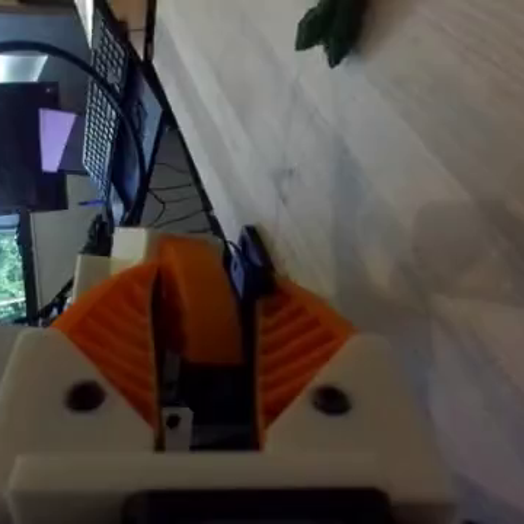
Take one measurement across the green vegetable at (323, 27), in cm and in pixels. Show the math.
Real size: about 4.1 cm
Edge pixels: (299, 22), (363, 36)
Size in the image = sqrt((363 - 299)^2 + (36 - 22)^2) = 66 px
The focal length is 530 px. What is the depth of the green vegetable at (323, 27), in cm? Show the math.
Distance from the camera = focal length * real size / size in the image = 530 * 4.1 / 66 = 32.9 cm
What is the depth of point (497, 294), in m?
0.240
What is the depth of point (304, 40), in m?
0.336
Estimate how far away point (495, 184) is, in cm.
23.4
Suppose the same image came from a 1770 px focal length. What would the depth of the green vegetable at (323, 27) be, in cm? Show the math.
Distance from the camera = focal length * real size / size in the image = 1770 * 4.1 / 66 = 110.0 cm
